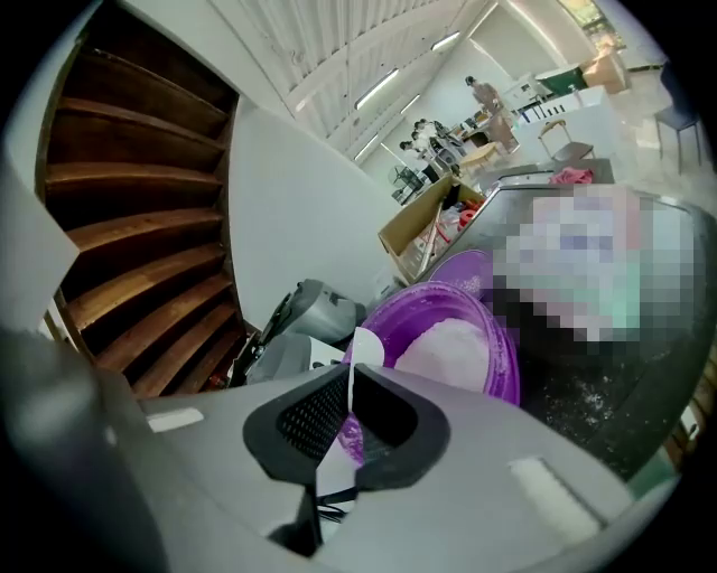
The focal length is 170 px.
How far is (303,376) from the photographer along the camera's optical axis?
0.275ft

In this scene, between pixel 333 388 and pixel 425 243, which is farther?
pixel 425 243

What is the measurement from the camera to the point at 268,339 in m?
0.921

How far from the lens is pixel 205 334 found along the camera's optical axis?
1.011m

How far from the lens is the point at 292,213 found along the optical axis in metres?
1.198

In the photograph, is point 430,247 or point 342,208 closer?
point 430,247

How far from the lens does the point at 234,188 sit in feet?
3.466

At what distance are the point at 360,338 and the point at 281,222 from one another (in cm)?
131.9

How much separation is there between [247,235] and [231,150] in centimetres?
70.6

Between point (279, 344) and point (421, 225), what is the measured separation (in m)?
0.891

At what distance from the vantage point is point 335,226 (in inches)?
50.15

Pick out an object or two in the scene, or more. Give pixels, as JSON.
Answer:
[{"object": "white scoop", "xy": [356, 362]}]

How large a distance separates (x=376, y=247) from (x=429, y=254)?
733mm

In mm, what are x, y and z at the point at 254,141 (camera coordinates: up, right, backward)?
(1067, -764, -959)

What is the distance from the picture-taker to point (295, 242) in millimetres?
1278

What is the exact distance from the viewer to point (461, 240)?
405mm

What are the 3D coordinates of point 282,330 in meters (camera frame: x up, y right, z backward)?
(-0.282, -0.411, -0.903)

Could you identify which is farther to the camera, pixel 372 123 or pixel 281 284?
pixel 372 123
